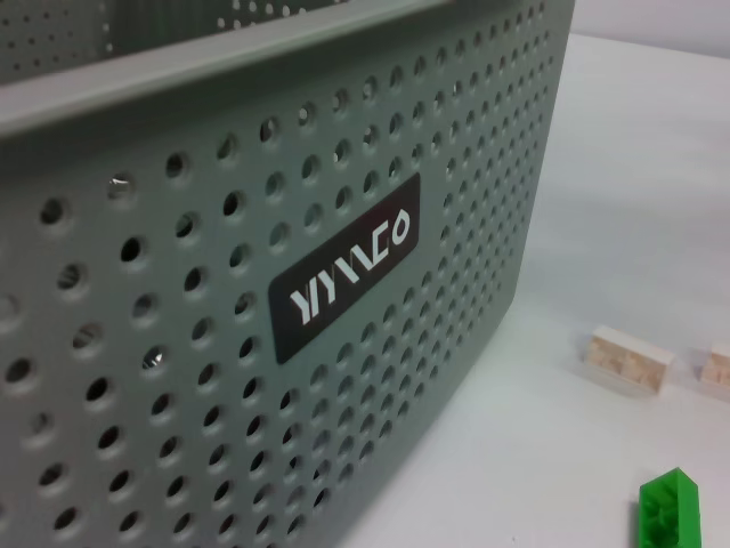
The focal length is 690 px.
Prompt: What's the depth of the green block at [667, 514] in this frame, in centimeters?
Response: 21.4cm

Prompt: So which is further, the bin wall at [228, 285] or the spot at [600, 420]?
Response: the spot at [600, 420]

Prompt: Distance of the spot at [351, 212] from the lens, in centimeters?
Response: 14.8cm

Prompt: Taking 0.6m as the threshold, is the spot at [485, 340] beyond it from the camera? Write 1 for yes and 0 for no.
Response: 0

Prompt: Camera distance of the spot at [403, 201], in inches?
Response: 6.5in

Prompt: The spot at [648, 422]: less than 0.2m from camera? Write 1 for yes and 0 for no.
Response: 0

